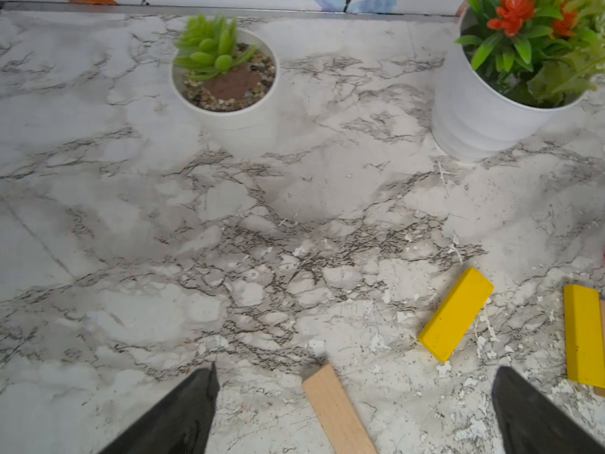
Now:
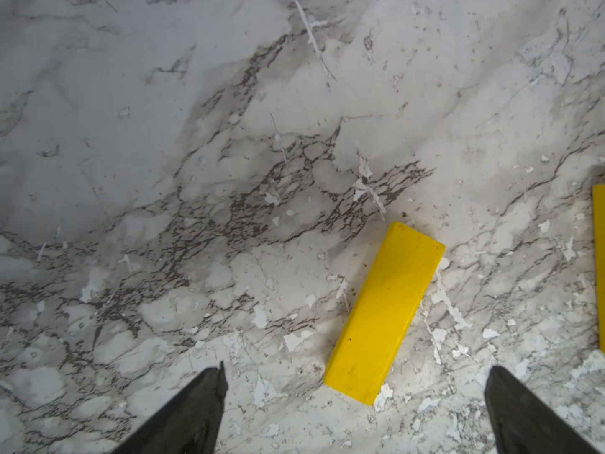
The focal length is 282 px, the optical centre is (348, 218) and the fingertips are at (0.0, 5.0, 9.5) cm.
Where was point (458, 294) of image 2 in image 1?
[493, 320]
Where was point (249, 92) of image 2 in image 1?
[409, 188]
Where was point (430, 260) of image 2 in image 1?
[486, 290]
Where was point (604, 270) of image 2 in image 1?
[569, 329]
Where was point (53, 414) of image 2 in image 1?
[249, 314]
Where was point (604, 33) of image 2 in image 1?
[568, 220]
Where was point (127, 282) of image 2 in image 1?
[321, 253]
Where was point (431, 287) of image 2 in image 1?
[481, 311]
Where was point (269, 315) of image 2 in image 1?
[392, 297]
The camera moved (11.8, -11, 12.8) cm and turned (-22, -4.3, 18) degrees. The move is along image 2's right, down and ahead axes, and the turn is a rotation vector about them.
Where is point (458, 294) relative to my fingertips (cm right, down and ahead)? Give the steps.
In image 1: (493, 320)
Lens distortion: small
With the camera's turn undone = (493, 320) rotated by (22, 4.3, -18) degrees = (524, 158)
Parallax in y = 158 - 294 = -136 px
Pixels from centre = 158 - 218 = -60 px
Depth = (focal length * move down - pixels from centre * move ahead) / parallax = (282 * (-11) - (-60) * 12.8) / (-136) = (-3102 - (-768)) / (-136) = -2334 / (-136) = 17.2 cm
Right of the camera: about 6.7 cm
Down from the camera: about 4.3 cm
From the fingertips = (right, down, depth) - fingertips = (6.7, 4.3, 17.2) - (0.0, 5.0, 9.5) = (6.7, -0.7, 7.7) cm
Would closing now pinch that exact spot? no
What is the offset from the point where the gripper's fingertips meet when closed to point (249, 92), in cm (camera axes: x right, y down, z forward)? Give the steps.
In image 1: (409, 188)
Lens distortion: small
With the camera's turn undone = (409, 188) rotated by (22, 4.3, -18) degrees = (409, 42)
Parallax in x = 409 - 249 = 160 px
Pixels from centre = 409 - 348 = 61 px
Depth = (focal length * move right - pixels from centre * move ahead) / parallax = (282 * 11.8 - 61 * 12.8) / 160 = (3327.6 - 780.8) / 160 = 2546.8 / 160 = 15.9 cm
Right of the camera: about -5.6 cm
Down from the camera: about -6.7 cm
From the fingertips = (right, down, depth) - fingertips = (-5.6, -6.7, 15.9) - (0.0, 5.0, 9.5) = (-5.6, -11.7, 6.4) cm
Would closing now pinch that exact spot? no
